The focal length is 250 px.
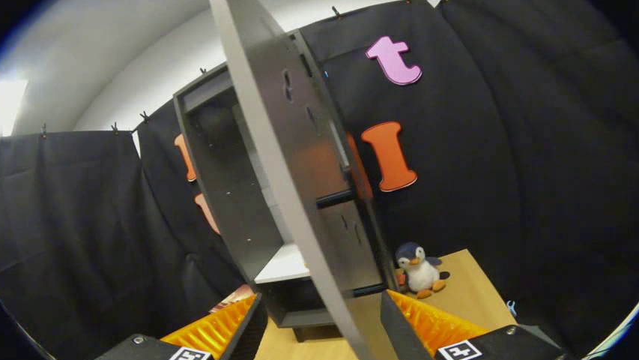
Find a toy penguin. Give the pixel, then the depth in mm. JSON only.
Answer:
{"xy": [420, 270], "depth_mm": 666}

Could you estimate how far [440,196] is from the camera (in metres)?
0.924

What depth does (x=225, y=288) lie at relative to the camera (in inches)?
47.31

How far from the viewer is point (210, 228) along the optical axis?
1189mm

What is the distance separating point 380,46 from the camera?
35.42 inches

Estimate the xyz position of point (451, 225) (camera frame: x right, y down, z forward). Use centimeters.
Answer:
(56.2, 21.4, 92.3)

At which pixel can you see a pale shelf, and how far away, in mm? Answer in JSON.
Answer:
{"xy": [284, 265], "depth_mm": 636}

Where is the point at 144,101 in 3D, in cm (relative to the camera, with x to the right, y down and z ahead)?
(-121.3, -64.8, 130.2)

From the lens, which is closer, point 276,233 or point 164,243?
point 276,233

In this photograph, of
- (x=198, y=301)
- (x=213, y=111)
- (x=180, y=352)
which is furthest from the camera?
(x=198, y=301)

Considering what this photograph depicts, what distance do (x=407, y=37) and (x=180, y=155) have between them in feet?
4.343

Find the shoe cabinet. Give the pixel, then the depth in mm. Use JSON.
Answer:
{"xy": [226, 178], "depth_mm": 673}

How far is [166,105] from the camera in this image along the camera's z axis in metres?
1.209

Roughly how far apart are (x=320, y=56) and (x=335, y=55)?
0.064 metres

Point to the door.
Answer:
(294, 170)

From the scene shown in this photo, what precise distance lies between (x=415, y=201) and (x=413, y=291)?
0.426 metres

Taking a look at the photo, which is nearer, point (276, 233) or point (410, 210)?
point (276, 233)

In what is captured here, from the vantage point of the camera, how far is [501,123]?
81.4cm

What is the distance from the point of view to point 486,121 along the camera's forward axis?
0.835m

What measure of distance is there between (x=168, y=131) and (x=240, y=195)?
0.900 meters

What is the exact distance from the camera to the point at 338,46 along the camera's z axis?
3.115ft
